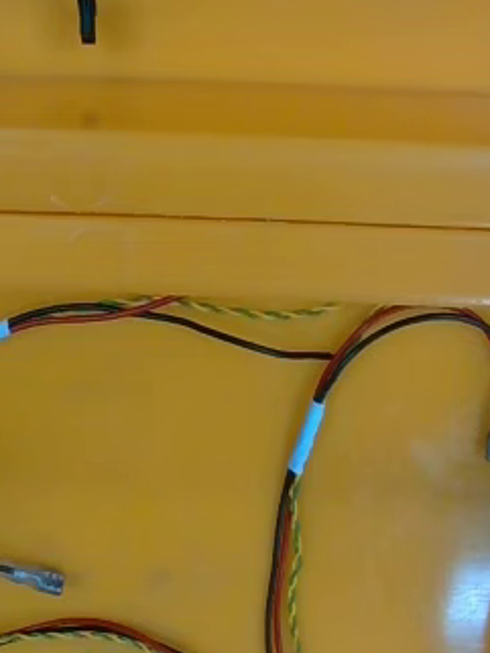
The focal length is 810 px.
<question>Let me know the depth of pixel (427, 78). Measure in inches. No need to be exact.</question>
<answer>The depth is 8 inches.</answer>
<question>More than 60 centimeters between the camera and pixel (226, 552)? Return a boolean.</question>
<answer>false</answer>
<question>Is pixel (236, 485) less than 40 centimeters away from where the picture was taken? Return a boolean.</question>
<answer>true</answer>
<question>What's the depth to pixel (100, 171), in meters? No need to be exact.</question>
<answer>Looks like 0.15 meters.</answer>
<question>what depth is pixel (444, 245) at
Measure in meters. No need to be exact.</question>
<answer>About 0.15 meters from the camera.</answer>
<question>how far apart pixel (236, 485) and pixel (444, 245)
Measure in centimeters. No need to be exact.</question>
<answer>The distance is about 11 centimeters.</answer>
